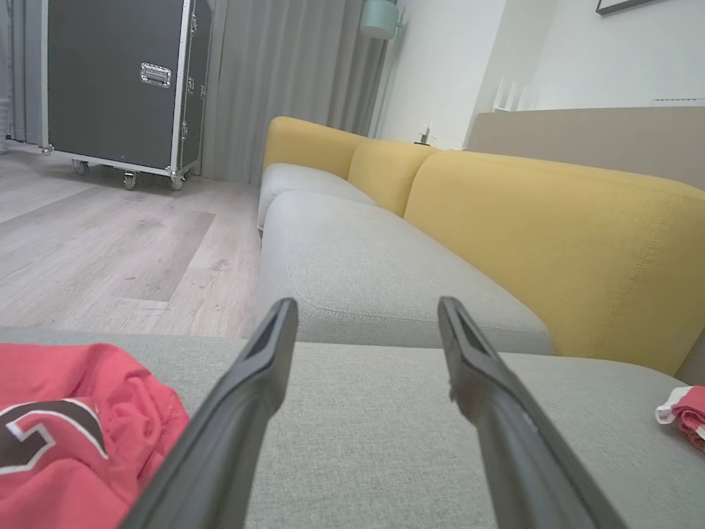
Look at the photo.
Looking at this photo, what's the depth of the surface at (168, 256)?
About 146.0 cm.
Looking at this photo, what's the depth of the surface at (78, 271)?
About 117.8 cm.
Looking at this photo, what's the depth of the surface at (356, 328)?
About 58.9 cm.
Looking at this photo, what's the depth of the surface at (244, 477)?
About 6.4 cm.
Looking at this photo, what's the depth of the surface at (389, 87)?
About 317.6 cm.
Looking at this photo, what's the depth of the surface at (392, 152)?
About 193.1 cm.
